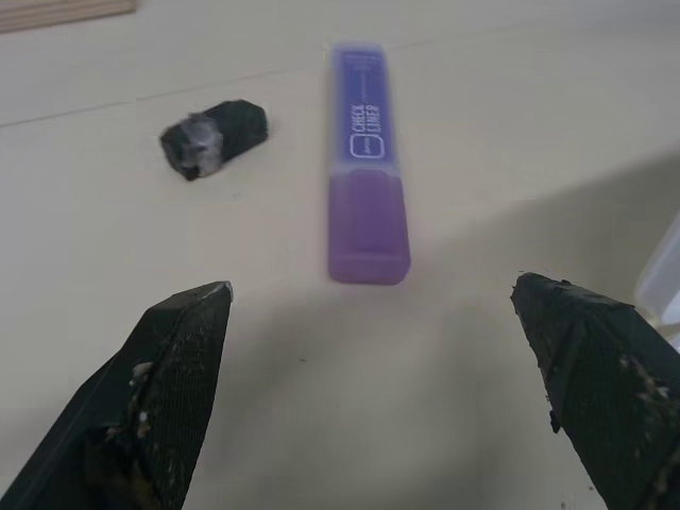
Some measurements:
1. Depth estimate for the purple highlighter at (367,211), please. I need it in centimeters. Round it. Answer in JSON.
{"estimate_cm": 14}
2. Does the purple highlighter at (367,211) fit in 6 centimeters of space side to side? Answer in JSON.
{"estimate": true}
